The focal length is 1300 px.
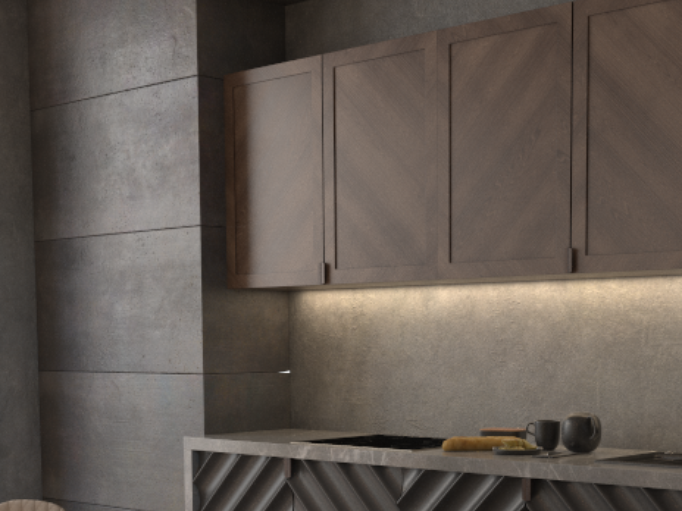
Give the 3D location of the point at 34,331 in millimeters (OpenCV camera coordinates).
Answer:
(-1434, 357, 6149)

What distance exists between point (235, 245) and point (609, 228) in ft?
5.85

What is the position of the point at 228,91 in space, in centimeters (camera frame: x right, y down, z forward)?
(-45, -65, 547)

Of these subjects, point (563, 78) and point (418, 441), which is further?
point (418, 441)

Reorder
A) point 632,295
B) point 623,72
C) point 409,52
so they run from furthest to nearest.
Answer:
1. point 409,52
2. point 632,295
3. point 623,72

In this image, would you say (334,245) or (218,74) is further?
(218,74)

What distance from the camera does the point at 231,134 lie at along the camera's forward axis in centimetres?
545

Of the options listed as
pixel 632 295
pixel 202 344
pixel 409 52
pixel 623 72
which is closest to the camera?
pixel 623 72

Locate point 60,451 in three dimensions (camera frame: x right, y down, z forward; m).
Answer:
(-1.30, 0.91, 6.01)

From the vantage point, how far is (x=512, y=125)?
447 centimetres

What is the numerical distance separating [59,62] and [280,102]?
4.34 ft

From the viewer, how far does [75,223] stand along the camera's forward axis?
235 inches

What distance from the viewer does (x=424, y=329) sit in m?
5.15

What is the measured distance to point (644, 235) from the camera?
409 centimetres

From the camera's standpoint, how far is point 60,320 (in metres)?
6.03

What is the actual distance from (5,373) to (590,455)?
9.75 ft

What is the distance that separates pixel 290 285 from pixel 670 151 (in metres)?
1.72

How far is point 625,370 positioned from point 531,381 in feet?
1.32

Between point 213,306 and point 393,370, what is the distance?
79cm

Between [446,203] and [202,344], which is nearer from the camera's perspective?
[446,203]

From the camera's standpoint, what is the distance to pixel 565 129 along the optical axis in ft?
14.2

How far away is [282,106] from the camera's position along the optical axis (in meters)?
5.25

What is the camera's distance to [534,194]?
439cm
